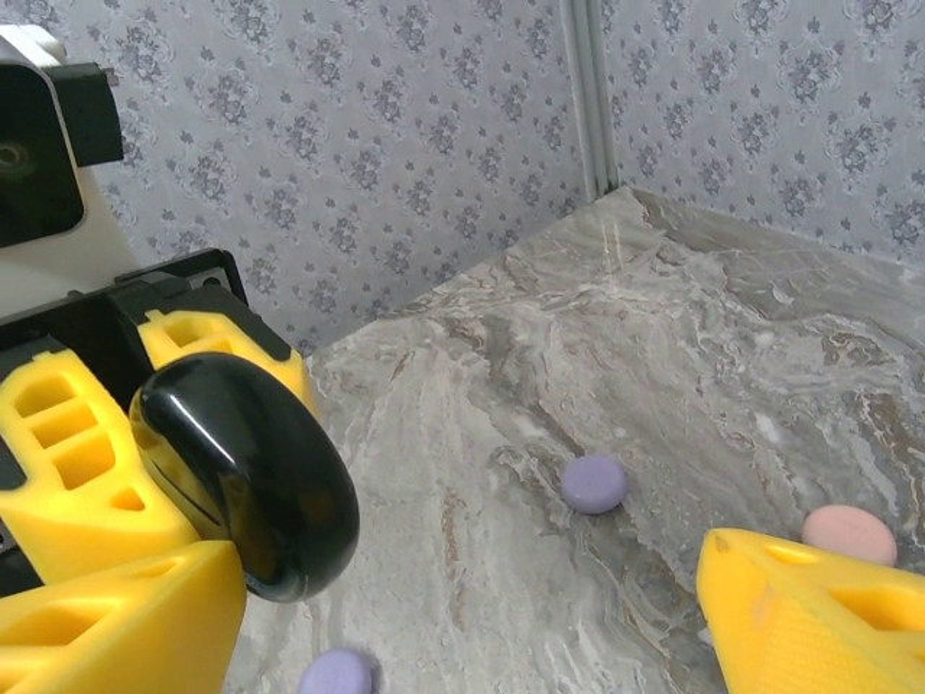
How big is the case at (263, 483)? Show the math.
Actual span ~ 4.2 cm
Edges: (167, 366), (338, 574)
Span in pixels = sqrt((338 - 167)**2 + (574 - 366)**2) = 269 px
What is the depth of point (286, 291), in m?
0.725
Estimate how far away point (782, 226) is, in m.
0.669
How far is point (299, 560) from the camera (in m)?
0.084
